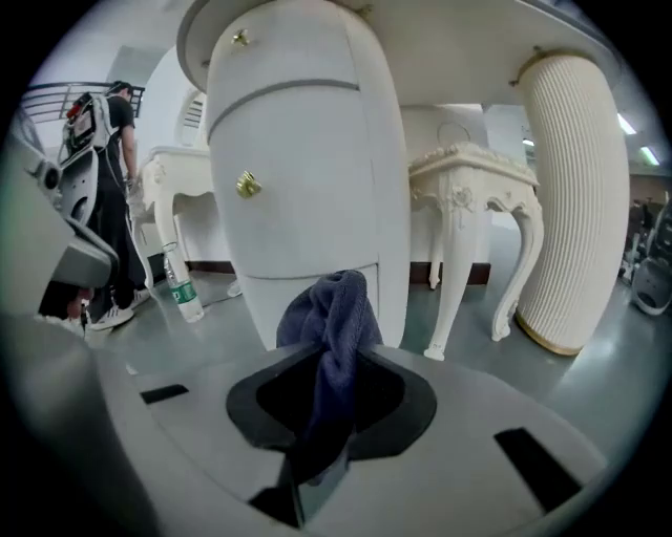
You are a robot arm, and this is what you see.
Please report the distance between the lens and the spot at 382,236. 19.9 cm.
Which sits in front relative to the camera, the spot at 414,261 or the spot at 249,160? The spot at 249,160.
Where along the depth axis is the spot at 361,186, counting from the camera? 17.0 cm.
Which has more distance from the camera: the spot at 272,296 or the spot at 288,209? The spot at 272,296.
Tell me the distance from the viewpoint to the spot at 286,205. 16.0 cm.
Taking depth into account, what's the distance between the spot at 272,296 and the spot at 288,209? 12.1 cm.
